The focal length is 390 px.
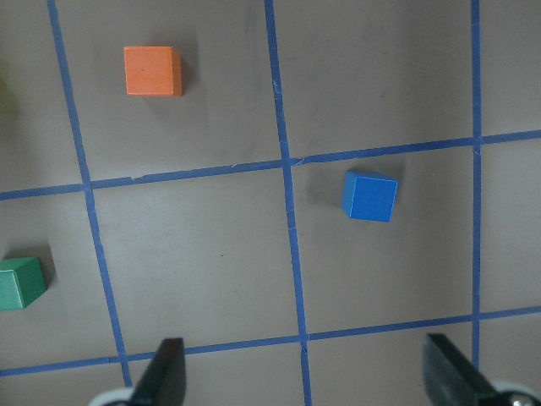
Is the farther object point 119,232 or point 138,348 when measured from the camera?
point 138,348

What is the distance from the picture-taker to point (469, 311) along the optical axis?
1.764 ft

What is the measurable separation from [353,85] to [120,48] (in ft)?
0.907

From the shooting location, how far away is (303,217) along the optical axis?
503mm

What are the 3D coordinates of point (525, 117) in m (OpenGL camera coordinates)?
(0.313, 0.105, -0.484)

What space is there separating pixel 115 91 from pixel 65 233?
0.625 feet

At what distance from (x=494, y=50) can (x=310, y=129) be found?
237mm

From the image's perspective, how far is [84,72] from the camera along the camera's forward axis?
460 mm

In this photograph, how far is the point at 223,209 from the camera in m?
0.498

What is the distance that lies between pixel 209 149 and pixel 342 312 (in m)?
0.280

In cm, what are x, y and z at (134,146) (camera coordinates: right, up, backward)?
(-16.7, 6.9, -47.9)

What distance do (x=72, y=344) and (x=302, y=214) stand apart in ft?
1.174

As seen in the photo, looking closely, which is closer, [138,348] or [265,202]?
[265,202]

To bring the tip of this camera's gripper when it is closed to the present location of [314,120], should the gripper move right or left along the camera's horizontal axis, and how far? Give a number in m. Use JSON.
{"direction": "right", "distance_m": 0.040}

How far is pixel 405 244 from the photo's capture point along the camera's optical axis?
20.26 inches

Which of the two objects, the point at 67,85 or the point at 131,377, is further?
the point at 131,377

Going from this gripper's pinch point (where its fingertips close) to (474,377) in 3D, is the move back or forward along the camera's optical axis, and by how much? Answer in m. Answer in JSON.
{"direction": "back", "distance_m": 0.047}

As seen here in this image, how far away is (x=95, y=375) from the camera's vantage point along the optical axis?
1.778ft

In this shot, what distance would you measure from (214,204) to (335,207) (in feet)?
0.504

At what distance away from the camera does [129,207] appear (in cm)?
49.4

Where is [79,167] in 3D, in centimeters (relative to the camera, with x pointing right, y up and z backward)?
(-23.6, 4.4, -48.2)

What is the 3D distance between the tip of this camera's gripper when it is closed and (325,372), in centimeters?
43.5

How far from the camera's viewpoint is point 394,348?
0.546 m

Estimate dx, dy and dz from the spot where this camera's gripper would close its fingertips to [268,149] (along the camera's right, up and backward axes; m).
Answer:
(-0.017, 0.124, -0.324)

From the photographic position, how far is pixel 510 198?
19.89 inches
